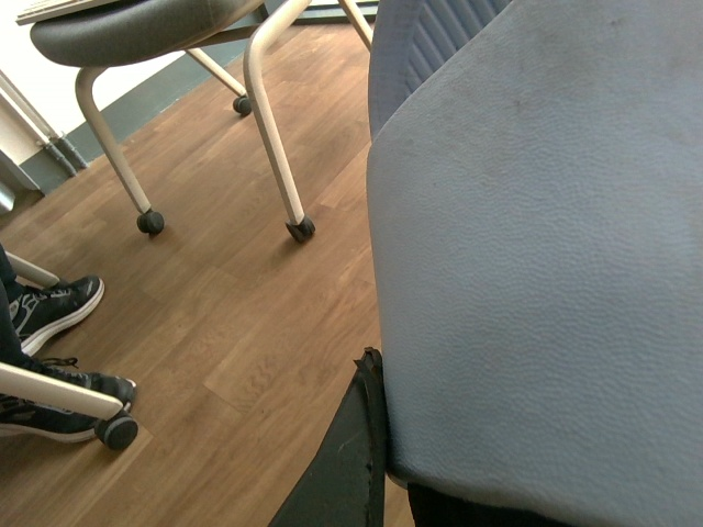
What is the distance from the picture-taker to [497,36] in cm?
7.4

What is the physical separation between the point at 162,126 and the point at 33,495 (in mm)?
1207

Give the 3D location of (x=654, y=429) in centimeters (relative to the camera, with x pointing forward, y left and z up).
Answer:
(5.2, -3.6, -1.9)

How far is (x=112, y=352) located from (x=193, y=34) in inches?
23.84

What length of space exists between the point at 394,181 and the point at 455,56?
0.025 m

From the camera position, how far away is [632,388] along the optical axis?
0.178ft

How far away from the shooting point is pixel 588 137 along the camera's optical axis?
0.203 feet

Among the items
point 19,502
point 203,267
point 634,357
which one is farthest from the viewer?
point 203,267

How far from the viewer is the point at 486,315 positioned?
0.064 metres

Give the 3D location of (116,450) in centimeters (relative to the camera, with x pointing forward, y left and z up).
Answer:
(69.3, 37.3, -28.8)

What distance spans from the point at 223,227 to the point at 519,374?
39.64 inches

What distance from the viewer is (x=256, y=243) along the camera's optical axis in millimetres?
939

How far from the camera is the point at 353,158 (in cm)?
103.3

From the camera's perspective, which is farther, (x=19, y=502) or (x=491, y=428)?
(x=19, y=502)

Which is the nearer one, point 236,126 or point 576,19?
point 576,19

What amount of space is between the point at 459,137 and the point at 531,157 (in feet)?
0.045

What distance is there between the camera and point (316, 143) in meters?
1.135

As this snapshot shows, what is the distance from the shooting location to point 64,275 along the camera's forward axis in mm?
1064

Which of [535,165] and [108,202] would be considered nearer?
[535,165]

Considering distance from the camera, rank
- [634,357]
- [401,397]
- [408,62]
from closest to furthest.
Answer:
[634,357] → [401,397] → [408,62]

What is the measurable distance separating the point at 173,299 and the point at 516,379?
0.923 metres

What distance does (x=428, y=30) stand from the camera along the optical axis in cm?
10.5

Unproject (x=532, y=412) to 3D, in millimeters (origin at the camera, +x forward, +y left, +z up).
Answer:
(59, -24, -19)
